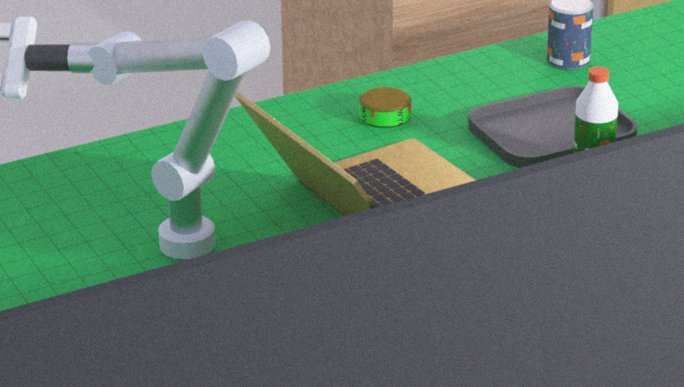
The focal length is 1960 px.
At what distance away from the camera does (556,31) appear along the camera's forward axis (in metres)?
3.301

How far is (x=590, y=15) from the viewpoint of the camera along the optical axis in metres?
3.296

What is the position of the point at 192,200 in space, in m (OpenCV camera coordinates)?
(-0.212, 0.010, 2.776)

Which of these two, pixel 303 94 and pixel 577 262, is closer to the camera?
pixel 577 262

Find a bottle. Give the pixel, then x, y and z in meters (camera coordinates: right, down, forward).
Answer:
(595, 113), at (0.379, -0.120, 2.928)

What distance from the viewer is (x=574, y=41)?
3.300 meters

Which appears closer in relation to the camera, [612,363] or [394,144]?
[612,363]

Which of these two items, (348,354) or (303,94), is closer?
(348,354)

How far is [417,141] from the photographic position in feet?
10.128

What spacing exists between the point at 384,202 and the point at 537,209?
1.190 ft

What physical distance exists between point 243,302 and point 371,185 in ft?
1.858

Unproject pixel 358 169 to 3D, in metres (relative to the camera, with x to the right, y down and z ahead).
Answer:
(0.025, -0.036, 3.007)

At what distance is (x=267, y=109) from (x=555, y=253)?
722mm

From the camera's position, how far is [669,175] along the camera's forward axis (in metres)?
2.703

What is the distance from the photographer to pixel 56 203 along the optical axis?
2951 millimetres

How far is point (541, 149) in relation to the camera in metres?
3.079

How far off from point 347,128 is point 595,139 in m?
0.426

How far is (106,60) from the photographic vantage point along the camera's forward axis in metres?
2.898
